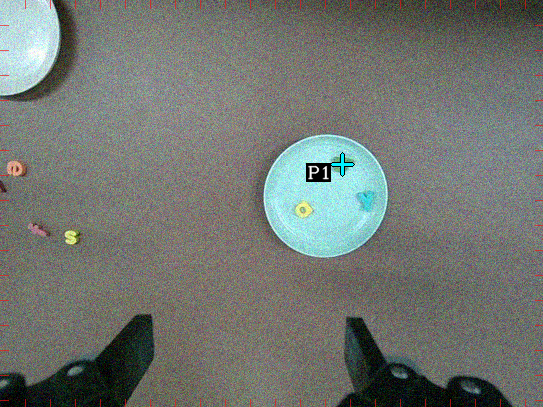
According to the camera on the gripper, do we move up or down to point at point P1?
Up, in its own frame.
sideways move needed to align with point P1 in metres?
Probably 0.126 m to the right.
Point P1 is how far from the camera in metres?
The depth is 0.533 m.
